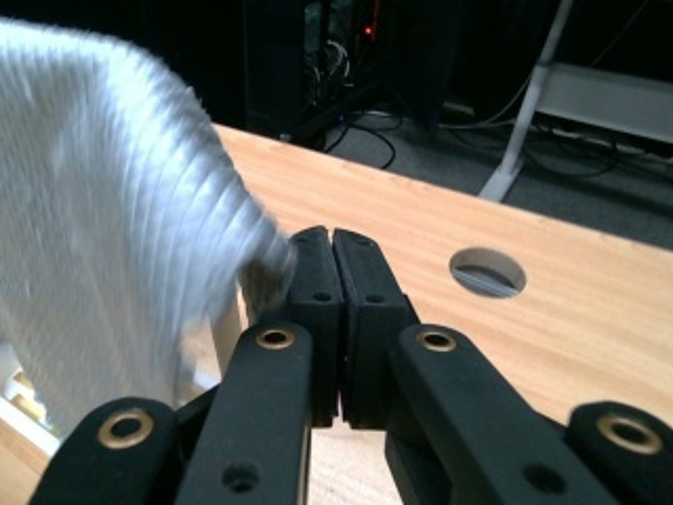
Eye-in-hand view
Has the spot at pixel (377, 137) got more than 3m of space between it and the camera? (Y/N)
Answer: N
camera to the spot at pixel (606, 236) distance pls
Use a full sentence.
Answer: The distance between the lens and the spot at pixel (606, 236) is 0.35m.
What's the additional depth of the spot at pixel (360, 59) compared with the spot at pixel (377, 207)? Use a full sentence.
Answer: The spot at pixel (360, 59) sits deeper in the scene than the spot at pixel (377, 207), by 1.45m.
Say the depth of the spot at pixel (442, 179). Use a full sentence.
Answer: Looking through the camera, the spot at pixel (442, 179) is about 1.58m away.
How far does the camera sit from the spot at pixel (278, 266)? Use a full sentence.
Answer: Measured from the camera, the spot at pixel (278, 266) is 0.09m away.
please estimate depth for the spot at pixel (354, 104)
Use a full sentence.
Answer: The distance between the lens and the spot at pixel (354, 104) is 1.84m.
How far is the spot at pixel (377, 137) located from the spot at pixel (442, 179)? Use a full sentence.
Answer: distance from the spot at pixel (377, 137) to the spot at pixel (442, 179) is roughly 0.35m
